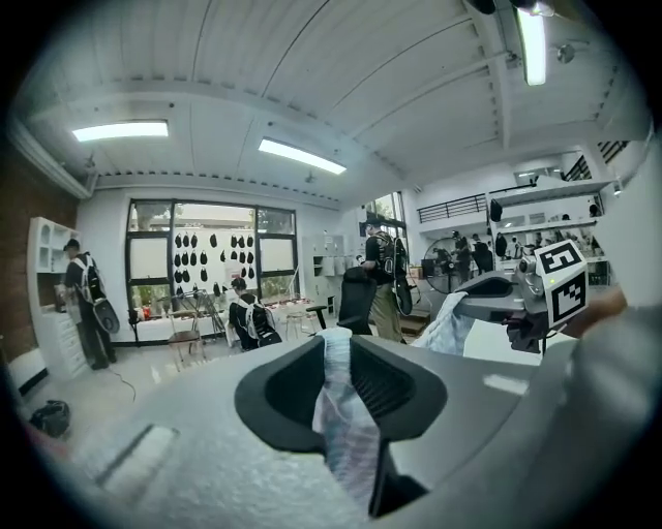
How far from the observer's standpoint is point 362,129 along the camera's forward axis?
1744mm

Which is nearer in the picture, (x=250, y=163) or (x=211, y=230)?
(x=250, y=163)

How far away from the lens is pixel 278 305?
3.031 metres

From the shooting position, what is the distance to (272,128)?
1570 mm

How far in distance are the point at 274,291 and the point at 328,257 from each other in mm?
1462

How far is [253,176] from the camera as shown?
2.631 meters

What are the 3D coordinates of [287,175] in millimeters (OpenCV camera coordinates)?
(-930, -1625, 2763)

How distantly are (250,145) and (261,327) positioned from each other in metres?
2.454

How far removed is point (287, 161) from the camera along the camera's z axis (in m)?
2.344

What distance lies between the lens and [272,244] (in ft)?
11.339

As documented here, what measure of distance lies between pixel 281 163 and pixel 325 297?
2756 millimetres

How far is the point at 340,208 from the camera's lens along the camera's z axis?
438.6 cm

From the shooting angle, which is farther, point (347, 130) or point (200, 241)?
point (200, 241)

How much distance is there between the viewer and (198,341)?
1515mm

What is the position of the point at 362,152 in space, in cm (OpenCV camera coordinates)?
(41.4, -160.2, 207.7)

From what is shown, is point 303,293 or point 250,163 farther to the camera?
point 303,293

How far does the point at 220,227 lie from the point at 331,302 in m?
2.851
